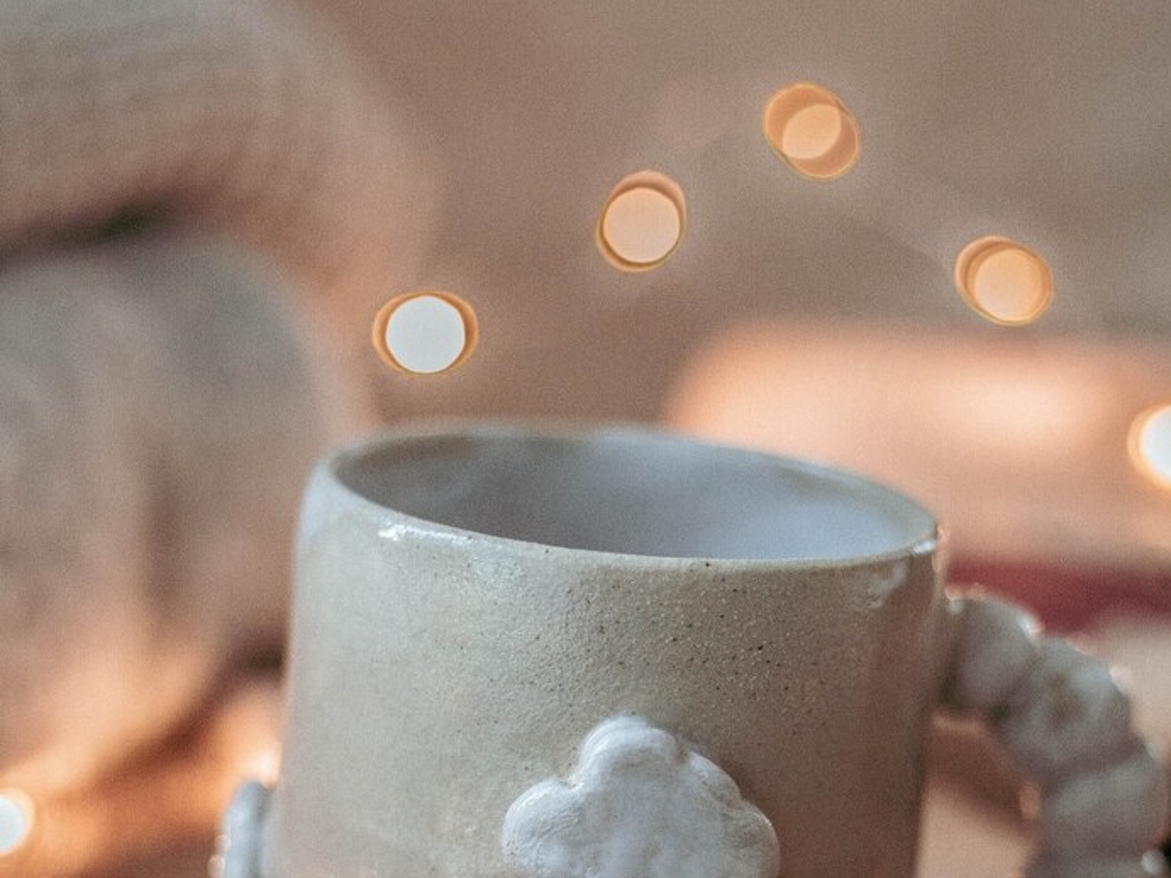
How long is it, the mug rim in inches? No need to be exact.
I make the mug rim about 3 inches.
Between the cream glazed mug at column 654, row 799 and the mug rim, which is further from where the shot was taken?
The mug rim is the more distant one.
